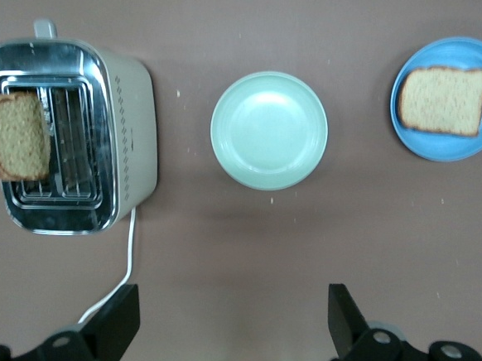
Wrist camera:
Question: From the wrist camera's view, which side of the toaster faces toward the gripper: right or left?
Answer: Right

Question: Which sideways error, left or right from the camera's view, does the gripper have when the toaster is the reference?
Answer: Right

